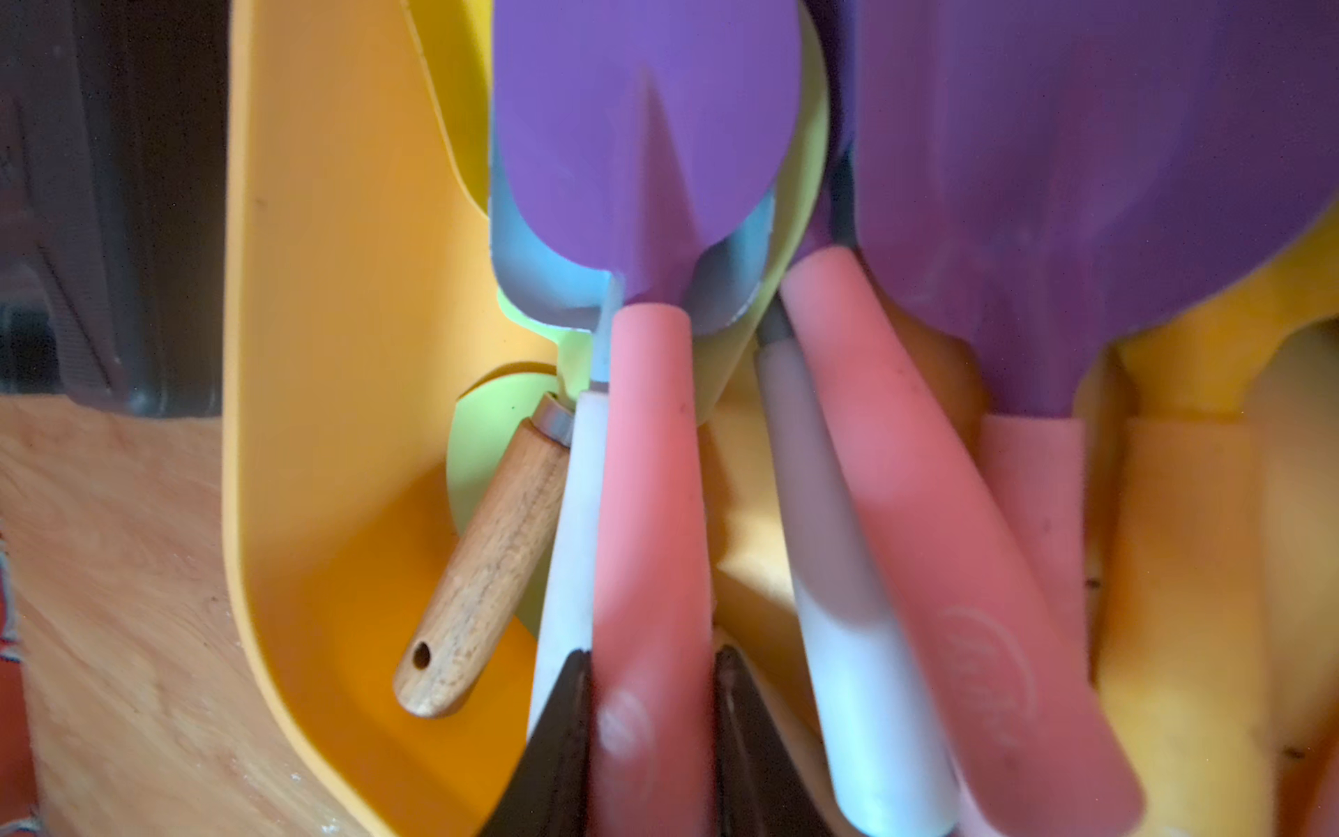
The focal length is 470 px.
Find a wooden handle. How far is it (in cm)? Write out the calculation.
Location: (509, 533)
Edges: (452, 556), (522, 592)
Span in pixels = √((522 - 452)² + (592 - 556)²) = 79 px
Physical span ≈ 2.3 cm
Distance from the camera = focal length · physical span / span in pixels = 470 · 2.3 / 79 = 13.7 cm
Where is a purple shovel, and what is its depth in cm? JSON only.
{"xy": [644, 97], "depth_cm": 9.7}
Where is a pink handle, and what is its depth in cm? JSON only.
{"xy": [1034, 742], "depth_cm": 7.3}
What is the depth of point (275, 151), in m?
0.12
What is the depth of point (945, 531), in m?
0.08
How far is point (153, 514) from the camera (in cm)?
32.1
